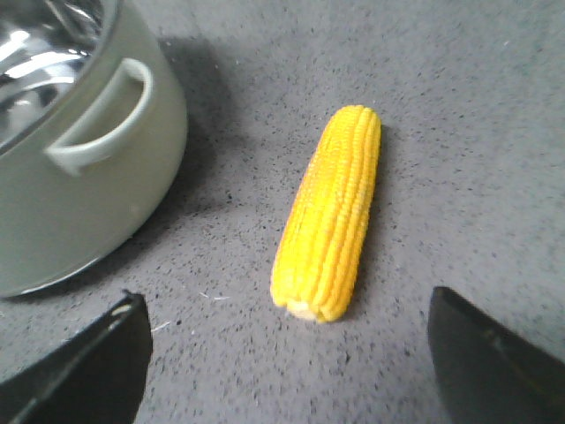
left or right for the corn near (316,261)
right
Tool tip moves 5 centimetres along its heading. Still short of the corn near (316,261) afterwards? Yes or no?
yes
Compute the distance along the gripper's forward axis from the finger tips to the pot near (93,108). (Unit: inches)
about 5.6 inches
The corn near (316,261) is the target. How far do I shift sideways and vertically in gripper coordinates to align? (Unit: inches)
0.7 inches to the right and 1.9 inches down
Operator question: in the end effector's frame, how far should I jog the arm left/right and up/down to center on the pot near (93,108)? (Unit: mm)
103 millimetres to the left and 36 millimetres up
